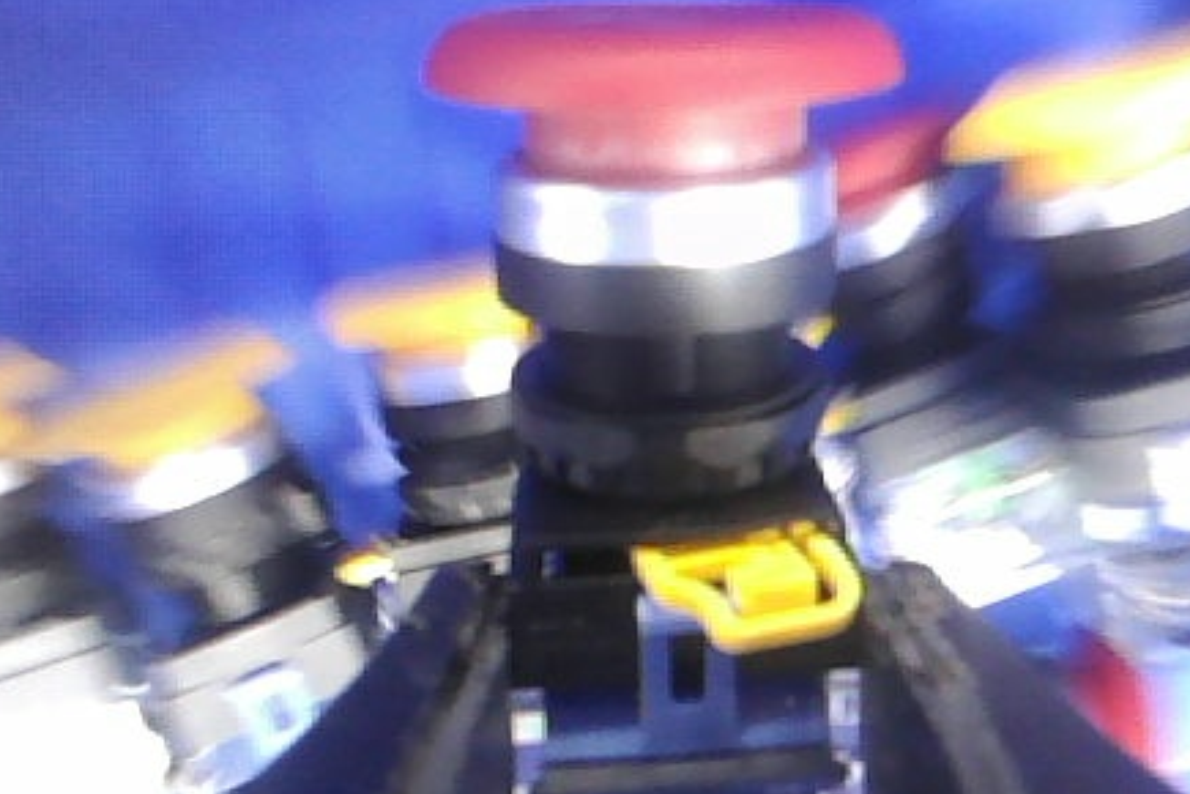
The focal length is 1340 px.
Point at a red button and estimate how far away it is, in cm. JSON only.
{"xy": [641, 94], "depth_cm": 10.4}
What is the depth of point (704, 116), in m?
0.106
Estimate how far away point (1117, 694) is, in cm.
21.9
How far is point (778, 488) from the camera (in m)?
0.117
